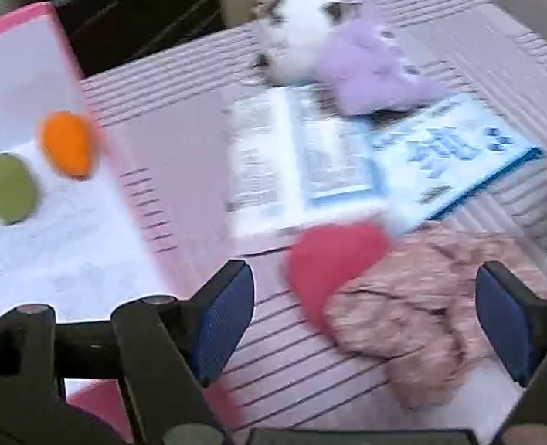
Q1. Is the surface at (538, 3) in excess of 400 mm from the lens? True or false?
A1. True.

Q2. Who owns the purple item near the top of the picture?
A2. The photo can't tell us who owns it.

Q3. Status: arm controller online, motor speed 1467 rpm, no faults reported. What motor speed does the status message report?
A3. 1467 rpm

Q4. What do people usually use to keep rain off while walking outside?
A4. An umbrella

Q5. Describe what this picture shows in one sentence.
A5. A blurry view past dark gripper fingers shows a striped surface with a crumpled pinkish-brown cloth, a red rounded item, blue and white items, a purple soft-looking item, and a pink-edged white tray or box holding an orange and a green item.

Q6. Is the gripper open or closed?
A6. The gripper looks open.

